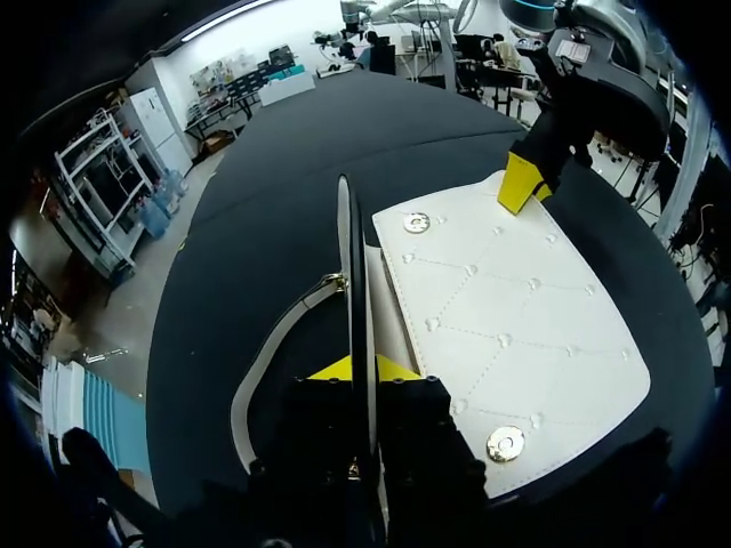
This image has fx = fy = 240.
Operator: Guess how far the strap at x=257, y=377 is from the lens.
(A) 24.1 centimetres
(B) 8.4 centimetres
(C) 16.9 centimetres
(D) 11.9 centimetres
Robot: C
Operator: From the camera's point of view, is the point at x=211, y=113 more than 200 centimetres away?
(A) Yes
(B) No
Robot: A
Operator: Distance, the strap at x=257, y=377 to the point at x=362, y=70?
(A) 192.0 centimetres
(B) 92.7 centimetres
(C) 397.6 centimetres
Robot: A
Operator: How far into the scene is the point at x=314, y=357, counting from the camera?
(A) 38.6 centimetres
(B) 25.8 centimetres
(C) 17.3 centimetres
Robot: C
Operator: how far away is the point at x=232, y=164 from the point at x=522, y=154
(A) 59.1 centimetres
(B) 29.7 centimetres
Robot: A
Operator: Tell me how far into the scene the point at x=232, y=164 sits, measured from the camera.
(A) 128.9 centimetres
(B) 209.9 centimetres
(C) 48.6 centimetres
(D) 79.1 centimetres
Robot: C
